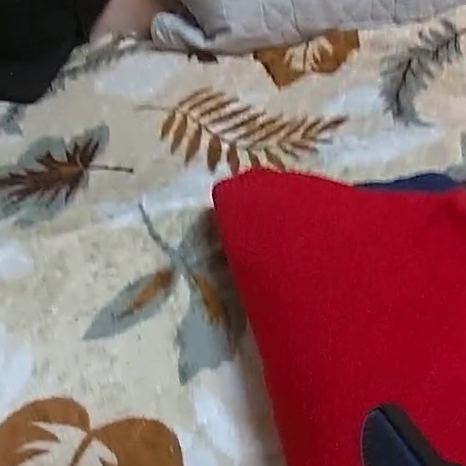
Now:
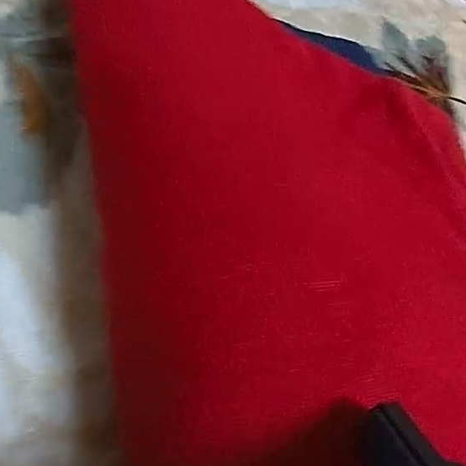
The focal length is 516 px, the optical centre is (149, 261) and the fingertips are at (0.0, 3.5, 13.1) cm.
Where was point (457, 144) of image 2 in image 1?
out of view
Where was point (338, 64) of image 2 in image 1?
[407, 201]
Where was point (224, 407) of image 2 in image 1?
[353, 458]
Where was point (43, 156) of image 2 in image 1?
[225, 330]
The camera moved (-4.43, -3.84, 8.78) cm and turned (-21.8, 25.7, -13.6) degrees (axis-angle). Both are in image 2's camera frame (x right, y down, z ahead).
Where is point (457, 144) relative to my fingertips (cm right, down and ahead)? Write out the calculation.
In image 1: out of view, so can't triangulate
Depth by eye ~ 22.0 cm
Right of the camera ~ 15.4 cm
Down from the camera ~ -5.8 cm
Offset = (right, down, depth) - fingertips = (15.4, -5.8, 22.0) - (0.0, 3.5, 13.1) = (15.4, -9.3, 8.9) cm
Between the fingers? no
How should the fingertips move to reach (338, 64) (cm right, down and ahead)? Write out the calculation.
In image 1: (407, 201)
Lens distortion: too large to triangulate
Depth by eye ~ 21.4 cm
Right of the camera ~ 8.7 cm
Down from the camera ~ -9.1 cm
Offset = (right, down, depth) - fingertips = (8.7, -9.1, 21.4) - (0.0, 3.5, 13.1) = (8.7, -12.6, 8.3) cm
Between the fingers? no
